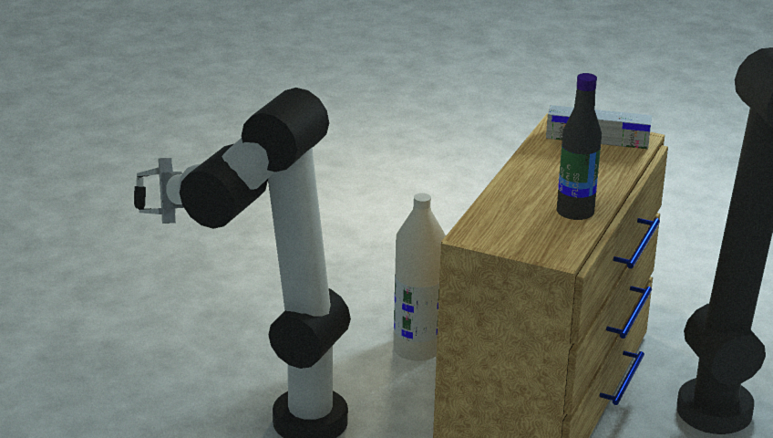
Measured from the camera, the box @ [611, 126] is 272 centimeters away.
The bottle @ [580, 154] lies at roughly 246 centimeters from the camera.
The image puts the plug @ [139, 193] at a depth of 264 centimeters.
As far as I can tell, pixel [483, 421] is 256 centimeters from the camera.
